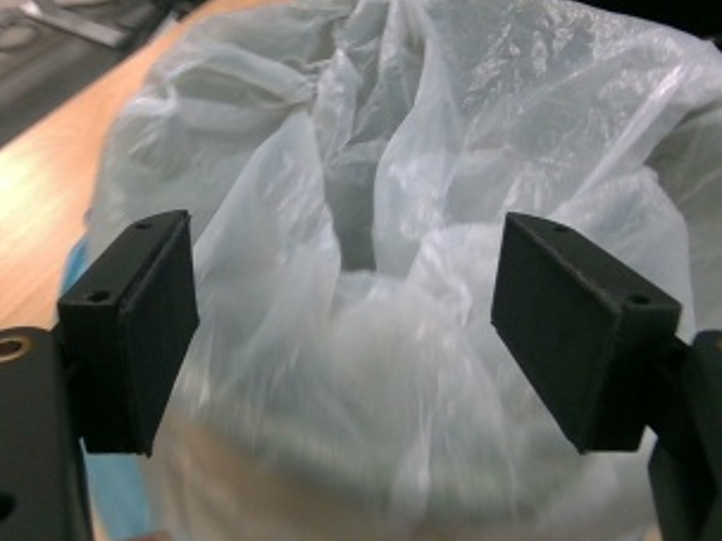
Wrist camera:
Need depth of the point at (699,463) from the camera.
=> 0.069 metres
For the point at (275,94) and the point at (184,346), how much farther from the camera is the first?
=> 0.112 metres
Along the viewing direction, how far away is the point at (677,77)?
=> 0.188 metres
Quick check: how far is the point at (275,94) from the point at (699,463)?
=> 0.191 metres
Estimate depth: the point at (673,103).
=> 0.184 metres
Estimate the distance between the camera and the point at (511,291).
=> 0.109 metres
